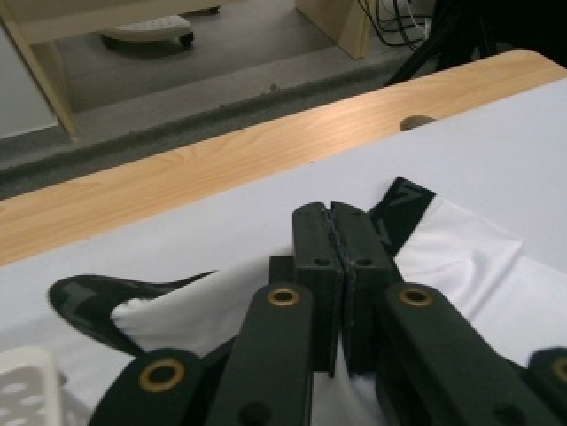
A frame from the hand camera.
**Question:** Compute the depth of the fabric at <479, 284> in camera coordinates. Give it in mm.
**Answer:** It's 277 millimetres away.

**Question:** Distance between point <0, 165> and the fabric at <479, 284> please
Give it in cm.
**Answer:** 139.9 centimetres

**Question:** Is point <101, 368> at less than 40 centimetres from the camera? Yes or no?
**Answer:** Yes

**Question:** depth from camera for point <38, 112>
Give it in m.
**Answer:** Approximately 1.205 metres.

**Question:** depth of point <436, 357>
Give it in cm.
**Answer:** The camera is 5.7 centimetres from point <436, 357>.

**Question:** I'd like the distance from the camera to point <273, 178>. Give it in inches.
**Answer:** The camera is 13.6 inches from point <273, 178>.

